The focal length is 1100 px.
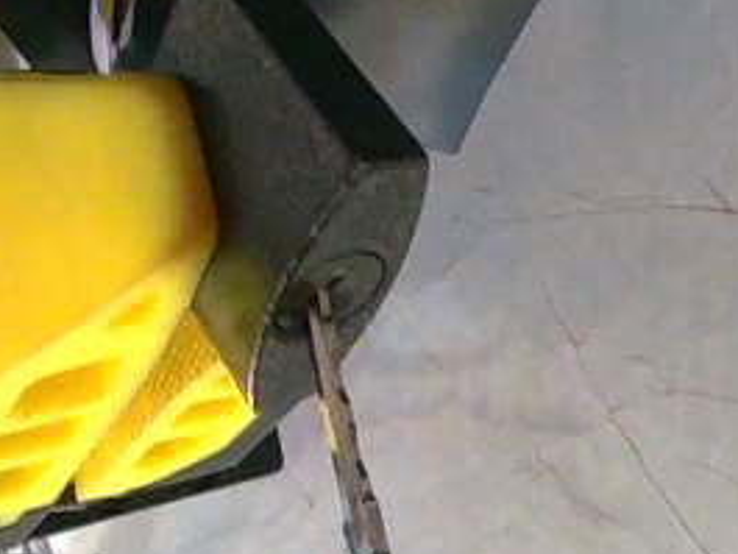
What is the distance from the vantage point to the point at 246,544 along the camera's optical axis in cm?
31.0

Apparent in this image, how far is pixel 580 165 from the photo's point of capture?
19.4cm

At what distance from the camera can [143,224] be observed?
96 millimetres

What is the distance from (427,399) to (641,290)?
0.07 m

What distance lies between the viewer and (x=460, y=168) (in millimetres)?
229

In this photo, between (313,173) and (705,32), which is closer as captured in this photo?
(313,173)

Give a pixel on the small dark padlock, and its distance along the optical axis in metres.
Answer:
[302,168], 0.088 metres

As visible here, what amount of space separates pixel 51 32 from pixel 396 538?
146 millimetres

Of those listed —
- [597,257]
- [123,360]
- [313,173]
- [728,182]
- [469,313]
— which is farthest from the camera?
[469,313]

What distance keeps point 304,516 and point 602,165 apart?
0.435ft

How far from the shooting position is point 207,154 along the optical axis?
0.10 metres

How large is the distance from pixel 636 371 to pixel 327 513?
0.11 m

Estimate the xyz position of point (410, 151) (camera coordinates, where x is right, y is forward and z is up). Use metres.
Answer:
(0.003, 0.086, 0.010)

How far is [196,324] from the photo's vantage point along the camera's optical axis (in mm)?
110

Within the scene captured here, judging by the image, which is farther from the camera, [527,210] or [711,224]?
[527,210]

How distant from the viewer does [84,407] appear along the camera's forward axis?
11.3 centimetres

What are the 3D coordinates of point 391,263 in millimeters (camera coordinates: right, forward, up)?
(2, 97, 1)

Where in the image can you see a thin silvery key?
(349,463)

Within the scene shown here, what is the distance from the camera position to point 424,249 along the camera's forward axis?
0.784ft
